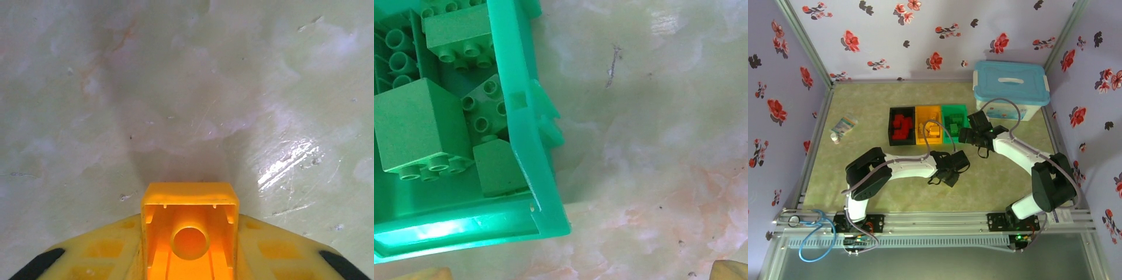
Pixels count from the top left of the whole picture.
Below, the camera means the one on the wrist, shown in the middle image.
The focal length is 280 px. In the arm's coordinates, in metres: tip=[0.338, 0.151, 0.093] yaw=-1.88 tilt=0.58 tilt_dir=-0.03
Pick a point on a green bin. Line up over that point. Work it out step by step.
Green bin: at (523, 138)
Where the gripper would land: (604, 243)
Gap right in the picture ≈ -0.021 m
Gap up in the picture ≈ 0.048 m
Picture right, in the arm's axes = (cos(yaw), sin(yaw)) = (cos(-1.88), sin(-1.88)) = (-0.304, -0.953)
Picture up, in the arm's axes = (-sin(yaw), cos(yaw)) = (0.953, -0.304)
Move = gap right × picture right + gap up × picture up = -0.021 × (-0.304, -0.953) + 0.048 × (0.953, -0.304) = (0.052, 0.005) m
Goal = tip + move = (0.338, 0.151) + (0.052, 0.005) = (0.390, 0.156) m
Distance to move = √(0.052² + 0.005²) = 0.052 m
Already lined up (within 0.02 m)? 0.052 ≥ 0.02, so no
